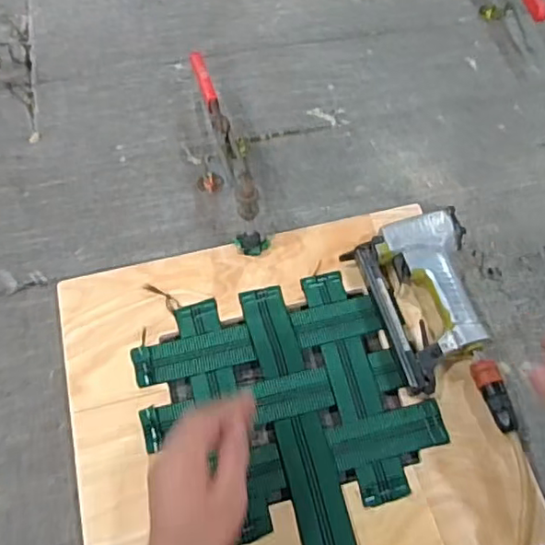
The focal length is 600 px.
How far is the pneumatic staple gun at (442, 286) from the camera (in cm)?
64.5
